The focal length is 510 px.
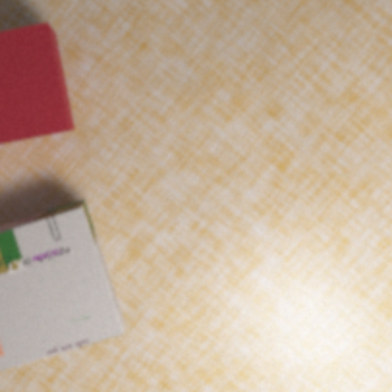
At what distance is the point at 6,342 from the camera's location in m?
0.282

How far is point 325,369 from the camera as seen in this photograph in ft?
1.121

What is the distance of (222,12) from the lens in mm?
296

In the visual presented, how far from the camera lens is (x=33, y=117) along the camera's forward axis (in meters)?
0.251
